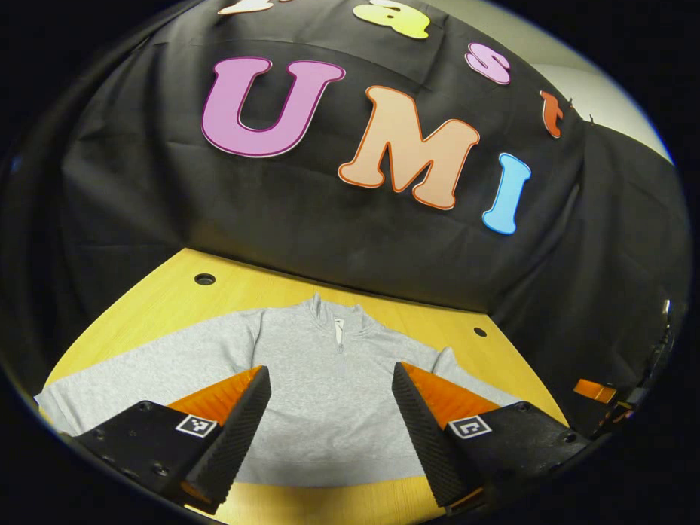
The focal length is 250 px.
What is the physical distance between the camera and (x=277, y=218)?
55.7 centimetres

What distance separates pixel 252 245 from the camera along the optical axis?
23.31 inches

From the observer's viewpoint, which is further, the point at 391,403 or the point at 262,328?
the point at 262,328

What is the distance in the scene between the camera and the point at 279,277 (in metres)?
0.622

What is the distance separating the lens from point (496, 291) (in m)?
0.700

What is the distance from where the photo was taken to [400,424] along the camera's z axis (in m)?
0.291

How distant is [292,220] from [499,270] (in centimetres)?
63.4

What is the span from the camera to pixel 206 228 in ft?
1.822

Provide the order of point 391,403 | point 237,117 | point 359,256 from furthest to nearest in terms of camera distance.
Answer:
point 359,256 → point 237,117 → point 391,403

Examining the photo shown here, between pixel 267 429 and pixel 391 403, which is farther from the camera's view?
pixel 391 403

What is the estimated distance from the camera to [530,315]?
717mm

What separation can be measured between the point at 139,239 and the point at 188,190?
0.731 feet

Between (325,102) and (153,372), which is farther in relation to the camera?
(325,102)

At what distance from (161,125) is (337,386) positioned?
780mm

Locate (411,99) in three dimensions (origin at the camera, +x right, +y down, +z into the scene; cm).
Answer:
(14.7, -42.3, 41.9)

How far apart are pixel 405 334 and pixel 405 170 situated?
0.429 metres

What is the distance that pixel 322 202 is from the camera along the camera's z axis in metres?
0.546

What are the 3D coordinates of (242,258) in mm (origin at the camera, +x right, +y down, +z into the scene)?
(-294, -13, 614)

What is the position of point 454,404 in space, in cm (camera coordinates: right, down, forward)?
(5.0, 7.4, 8.7)

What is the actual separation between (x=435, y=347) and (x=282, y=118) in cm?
69.3

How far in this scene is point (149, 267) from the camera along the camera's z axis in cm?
52.0

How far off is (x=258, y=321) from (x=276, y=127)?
0.465 meters

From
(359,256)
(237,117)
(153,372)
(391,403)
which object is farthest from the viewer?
(359,256)
